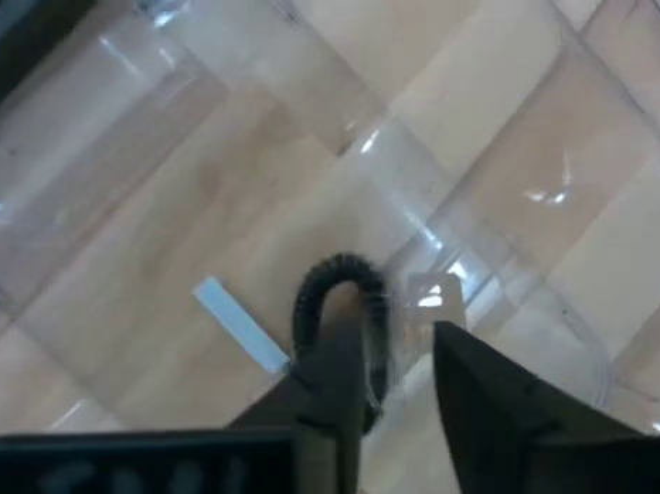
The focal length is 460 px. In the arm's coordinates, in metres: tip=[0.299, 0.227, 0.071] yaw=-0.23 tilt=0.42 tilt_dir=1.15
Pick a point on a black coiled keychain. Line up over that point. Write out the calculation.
Black coiled keychain: pixel (344, 268)
Where the gripper would land: (368, 315)
Error right in the picture ≈ -0.011 m
Error up in the picture ≈ 0.019 m
Picture right, in the arm's axes = (cos(yaw), sin(yaw)) = (cos(-0.23), sin(-0.23)) = (0.974, -0.228)
Picture up, in the arm's axes = (-sin(yaw), cos(yaw)) = (0.228, 0.974)
Move = error right × picture right + error up × picture up = -0.011 × (0.974, -0.228) + 0.019 × (0.228, 0.974) = (-0.006, 0.021) m
Goal = tip + move = (0.299, 0.227) + (-0.006, 0.021) = (0.293, 0.248) m
Length of the move = √((-0.006)² + 0.021²) = 0.022 m
Lined up before the move (within 0.02 m)? 0.022 ≥ 0.02, so no
